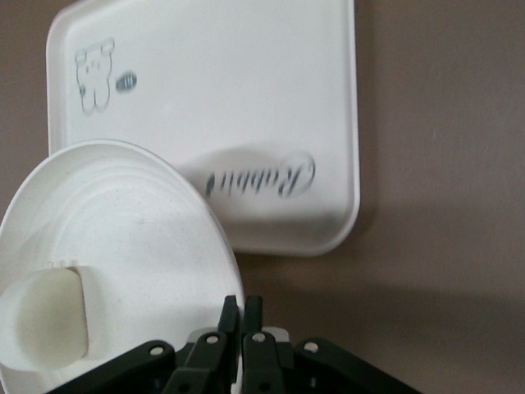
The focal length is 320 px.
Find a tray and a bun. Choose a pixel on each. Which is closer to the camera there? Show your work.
Tray: pixel (245, 98), depth ≈ 22.3 cm
Bun: pixel (45, 328), depth ≈ 18.2 cm
Comparison: 18.2 < 22.3
Answer: bun
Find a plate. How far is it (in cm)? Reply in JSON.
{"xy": [124, 246], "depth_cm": 19.1}
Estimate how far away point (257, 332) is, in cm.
12.2
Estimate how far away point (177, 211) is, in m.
0.173
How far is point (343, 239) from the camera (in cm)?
19.2
